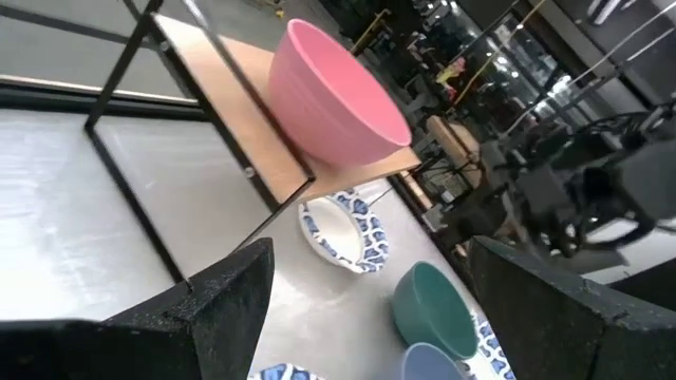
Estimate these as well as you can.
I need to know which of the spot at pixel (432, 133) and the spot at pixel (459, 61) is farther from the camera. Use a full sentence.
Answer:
In this photo, of the spot at pixel (432, 133) and the spot at pixel (459, 61), the more distant one is the spot at pixel (459, 61).
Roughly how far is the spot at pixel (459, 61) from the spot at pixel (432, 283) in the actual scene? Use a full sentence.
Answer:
Measured in 3D, the distance from the spot at pixel (459, 61) to the spot at pixel (432, 283) is 3420 millimetres.
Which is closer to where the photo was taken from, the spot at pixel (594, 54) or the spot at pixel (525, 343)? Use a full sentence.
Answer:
In this photo, of the spot at pixel (594, 54) and the spot at pixel (525, 343), the one closer to the camera is the spot at pixel (525, 343).
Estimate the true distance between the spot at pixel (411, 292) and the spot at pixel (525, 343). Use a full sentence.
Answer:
The direct distance between the spot at pixel (411, 292) and the spot at pixel (525, 343) works out to 396 millimetres.
